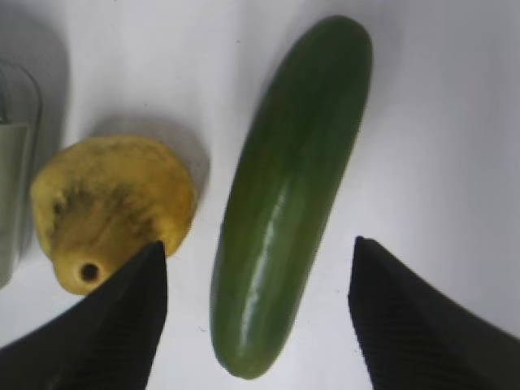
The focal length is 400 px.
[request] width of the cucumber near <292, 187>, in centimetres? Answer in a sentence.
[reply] The cucumber near <292, 187> measures 4.8 cm across.
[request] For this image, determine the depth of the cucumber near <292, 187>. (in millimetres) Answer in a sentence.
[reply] The cucumber near <292, 187> lies at roughly 174 mm from the camera.
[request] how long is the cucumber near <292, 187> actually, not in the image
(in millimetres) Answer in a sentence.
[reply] The estimated length of the cucumber near <292, 187> is 177 mm.
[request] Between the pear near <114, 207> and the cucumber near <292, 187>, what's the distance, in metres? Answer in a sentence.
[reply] The straight-line distance between the pear near <114, 207> and the cucumber near <292, 187> is 0.074 m.
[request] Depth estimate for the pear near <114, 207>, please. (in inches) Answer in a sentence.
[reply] The pear near <114, 207> lies at roughly 6.3 in from the camera.
